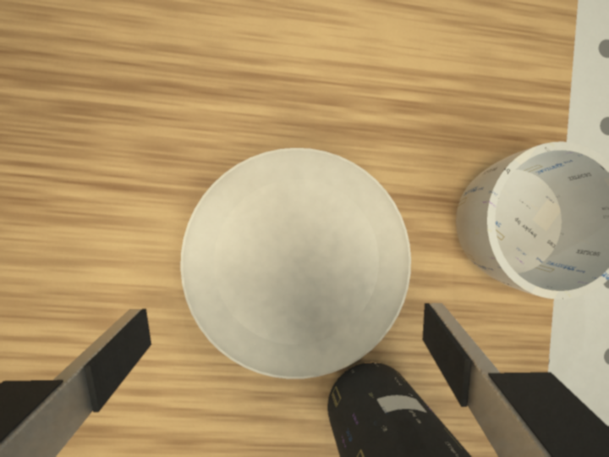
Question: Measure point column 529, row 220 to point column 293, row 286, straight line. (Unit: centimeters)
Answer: 16

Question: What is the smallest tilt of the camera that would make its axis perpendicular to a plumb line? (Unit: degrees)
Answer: 85

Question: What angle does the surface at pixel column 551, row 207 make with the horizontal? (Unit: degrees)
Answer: 0

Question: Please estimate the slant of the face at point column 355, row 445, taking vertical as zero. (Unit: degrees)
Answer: 0

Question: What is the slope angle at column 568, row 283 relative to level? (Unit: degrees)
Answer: 88

